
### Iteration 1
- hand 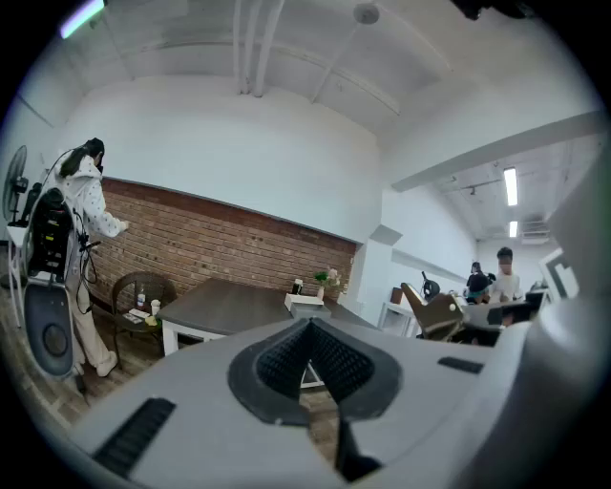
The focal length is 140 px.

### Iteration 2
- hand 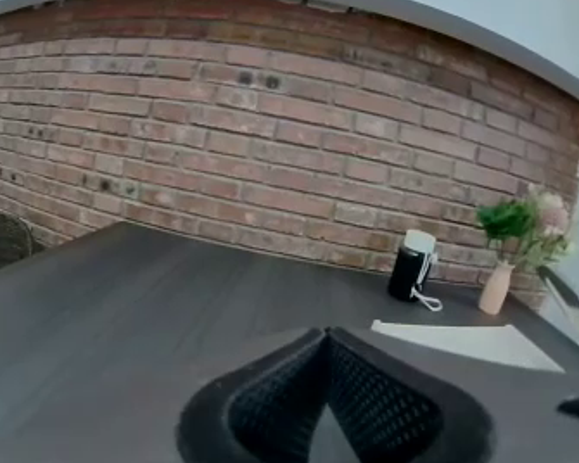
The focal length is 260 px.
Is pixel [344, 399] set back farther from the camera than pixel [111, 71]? no
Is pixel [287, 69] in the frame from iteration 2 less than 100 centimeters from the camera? yes
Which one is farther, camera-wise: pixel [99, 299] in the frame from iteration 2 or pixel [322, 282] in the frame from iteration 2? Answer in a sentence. Between pixel [322, 282] in the frame from iteration 2 and pixel [99, 299] in the frame from iteration 2, the one that lies farther from the camera is pixel [322, 282] in the frame from iteration 2.
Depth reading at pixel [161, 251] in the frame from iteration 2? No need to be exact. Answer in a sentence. In camera coordinates, pixel [161, 251] in the frame from iteration 2 has a depth of 60 centimeters.
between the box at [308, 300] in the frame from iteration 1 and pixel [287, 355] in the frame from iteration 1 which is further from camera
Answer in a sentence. Of the box at [308, 300] in the frame from iteration 1 and pixel [287, 355] in the frame from iteration 1, the camera is farther from the box at [308, 300] in the frame from iteration 1.
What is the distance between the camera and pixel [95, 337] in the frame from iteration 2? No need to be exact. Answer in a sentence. The camera depth at pixel [95, 337] in the frame from iteration 2 is 31 centimeters.
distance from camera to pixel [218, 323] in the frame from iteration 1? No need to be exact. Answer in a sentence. Measured from the camera, pixel [218, 323] in the frame from iteration 1 is 52 centimeters away.
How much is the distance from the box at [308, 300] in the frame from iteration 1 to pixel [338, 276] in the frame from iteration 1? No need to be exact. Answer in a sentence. Between the box at [308, 300] in the frame from iteration 1 and pixel [338, 276] in the frame from iteration 1, the distance is 42 centimeters.
